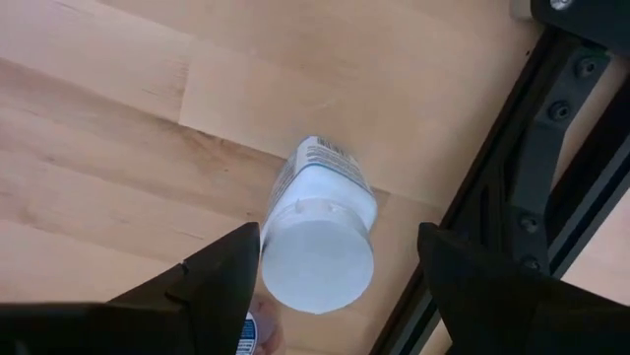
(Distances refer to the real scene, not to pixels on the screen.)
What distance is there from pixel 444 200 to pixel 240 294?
147mm

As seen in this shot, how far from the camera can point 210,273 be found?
6.9 cm

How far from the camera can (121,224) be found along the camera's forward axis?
195 mm

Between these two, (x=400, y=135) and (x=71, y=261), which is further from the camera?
(x=71, y=261)

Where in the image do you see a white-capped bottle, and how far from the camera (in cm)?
(317, 237), 10.5 cm

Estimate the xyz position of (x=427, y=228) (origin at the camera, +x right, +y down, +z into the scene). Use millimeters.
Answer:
(37, 15, 101)

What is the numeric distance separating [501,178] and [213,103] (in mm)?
152

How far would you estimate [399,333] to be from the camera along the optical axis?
208mm

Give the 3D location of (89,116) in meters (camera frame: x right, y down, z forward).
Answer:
(-0.120, -0.035, 0.170)

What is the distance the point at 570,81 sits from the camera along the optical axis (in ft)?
0.475

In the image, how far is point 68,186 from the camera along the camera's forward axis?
0.185 m

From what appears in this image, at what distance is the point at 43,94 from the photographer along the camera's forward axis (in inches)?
6.52

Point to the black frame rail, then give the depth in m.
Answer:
[512,206], 0.145 m

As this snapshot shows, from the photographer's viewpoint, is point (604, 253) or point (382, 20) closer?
point (382, 20)

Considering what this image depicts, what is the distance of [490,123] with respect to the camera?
0.574 ft

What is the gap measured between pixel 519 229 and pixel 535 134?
0.150ft

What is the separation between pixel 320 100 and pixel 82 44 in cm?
12.2

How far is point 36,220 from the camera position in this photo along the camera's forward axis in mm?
193

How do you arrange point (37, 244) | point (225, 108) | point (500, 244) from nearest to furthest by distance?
point (500, 244) → point (225, 108) → point (37, 244)
